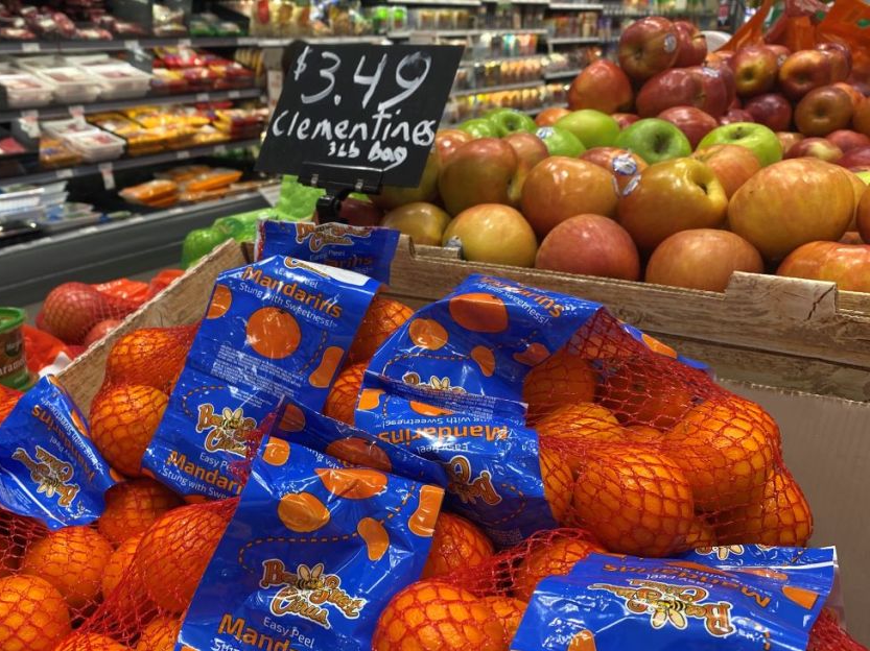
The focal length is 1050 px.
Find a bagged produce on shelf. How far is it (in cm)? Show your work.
Pixel: (577, 428)
Opposite edges: (378, 351), (808, 510)
Apparent size = √((808 − 378)² + (510 − 351)²) = 458 px
Real size ≈ 24.4 cm
Distance = focal length × real size ÷ apparent size = 1050 × 24.4 ÷ 458 = 55.9 cm
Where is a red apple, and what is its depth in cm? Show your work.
Pixel: (792, 206)
Opposite edges: (729, 224), (851, 188)
Apparent size = √((851 − 729)² + (224 − 188)²) = 127 px
Real size ≈ 9.4 cm
Distance = focal length × real size ÷ apparent size = 1050 × 9.4 ÷ 127 = 77.7 cm
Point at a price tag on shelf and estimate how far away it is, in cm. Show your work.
Pixel: (360, 113)
Opposite edges: (261, 148), (456, 72)
Apparent size = √((456 − 261)² + (148 − 72)²) = 209 px
Real size ≈ 16.1 cm
Distance = focal length × real size ÷ apparent size = 1050 × 16.1 ÷ 209 = 80.9 cm
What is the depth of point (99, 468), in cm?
62.4
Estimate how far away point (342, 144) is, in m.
0.813
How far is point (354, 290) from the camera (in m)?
0.593
